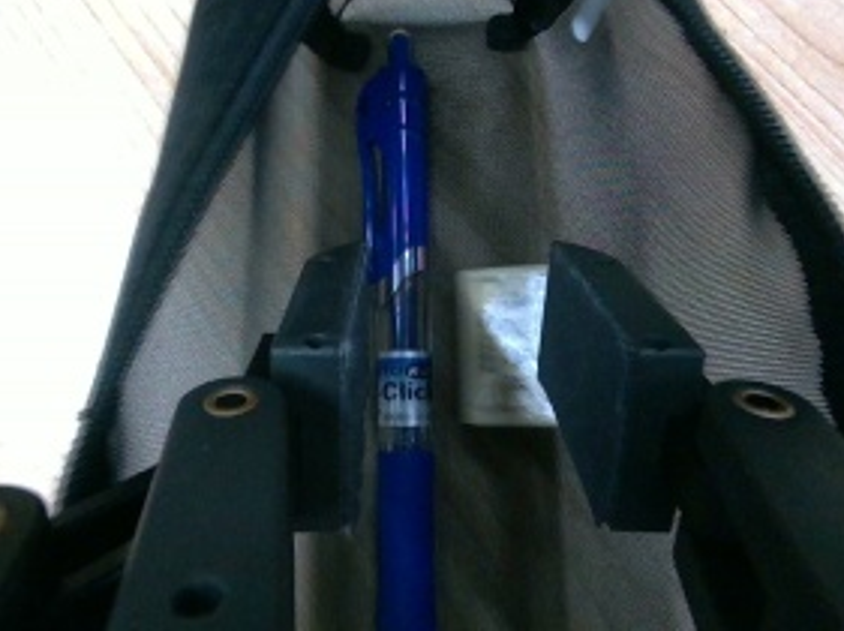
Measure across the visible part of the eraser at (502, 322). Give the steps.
Actual size ≈ 3.3 cm
Edge pixels: (499, 267), (508, 426)
Apparent size = sqrt((508 - 499)^2 + (426 - 267)^2) = 159 px
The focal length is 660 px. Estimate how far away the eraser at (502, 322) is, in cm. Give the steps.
Depth = focal length * actual size / apparent size = 660 * 3.3 / 159 = 13.7 cm
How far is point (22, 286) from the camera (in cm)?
15.1
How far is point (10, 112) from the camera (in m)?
0.16
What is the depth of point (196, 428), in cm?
6.6
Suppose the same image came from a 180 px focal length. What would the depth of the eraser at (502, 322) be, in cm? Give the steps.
Depth = focal length * actual size / apparent size = 180 * 3.3 / 159 = 3.7 cm
